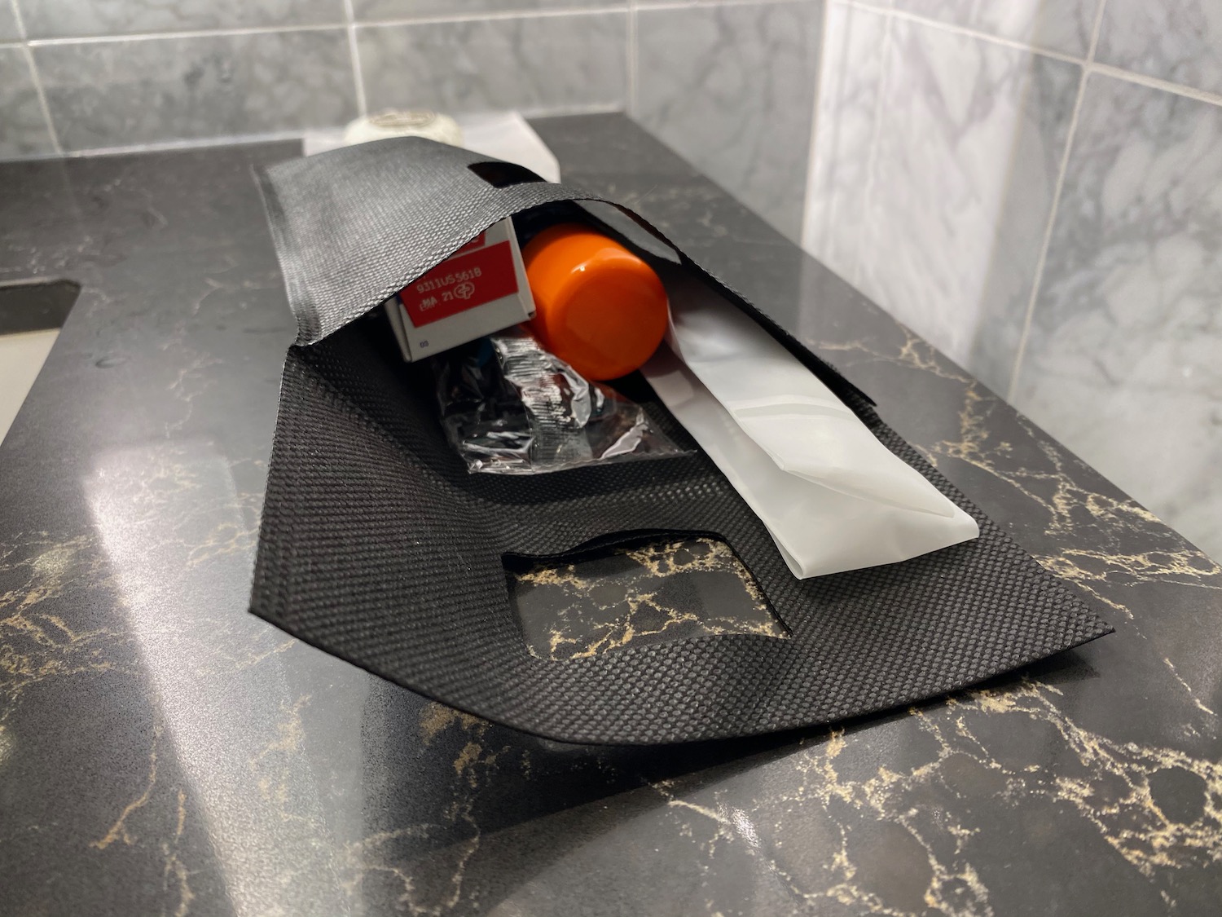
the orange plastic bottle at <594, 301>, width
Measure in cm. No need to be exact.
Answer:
Around 5cm, I'd say.
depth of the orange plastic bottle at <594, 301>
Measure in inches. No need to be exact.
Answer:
Looks like 17in.
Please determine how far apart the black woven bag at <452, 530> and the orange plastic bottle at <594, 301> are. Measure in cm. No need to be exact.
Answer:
Best guess: 11cm.
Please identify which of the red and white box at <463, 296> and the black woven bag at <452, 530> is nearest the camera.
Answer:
The black woven bag is the nearer one.
